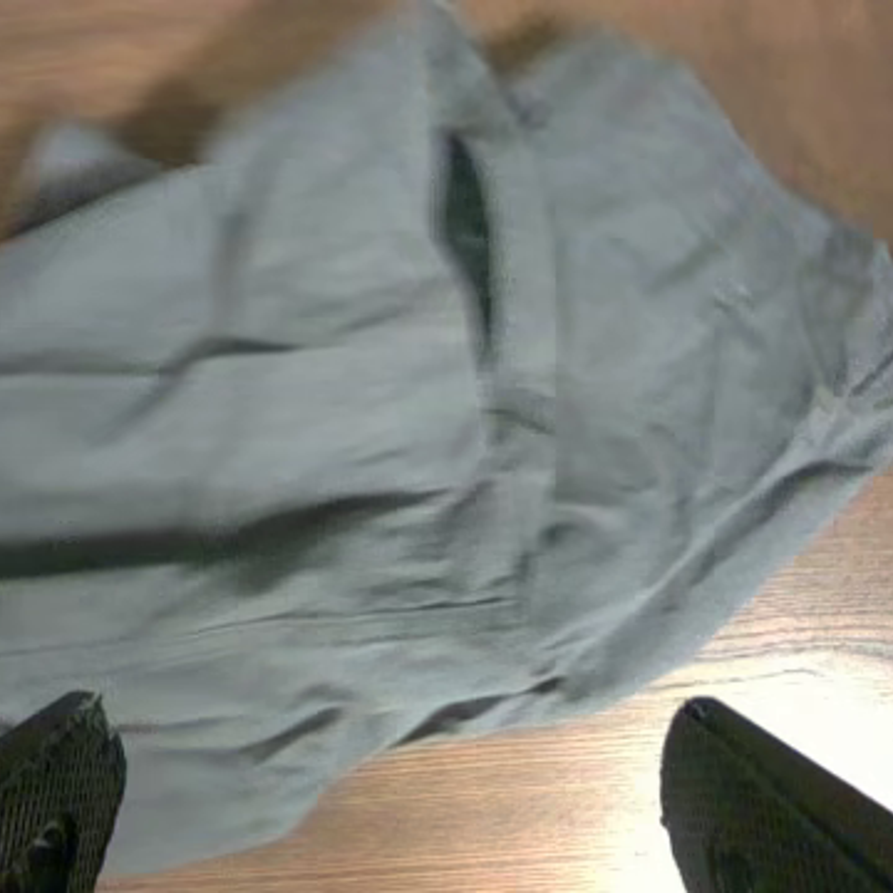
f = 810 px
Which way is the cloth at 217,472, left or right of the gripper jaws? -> left
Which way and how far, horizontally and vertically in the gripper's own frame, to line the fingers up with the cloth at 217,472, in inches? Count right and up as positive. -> -2.6, -2.6
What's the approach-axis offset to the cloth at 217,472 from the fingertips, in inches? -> 8.0
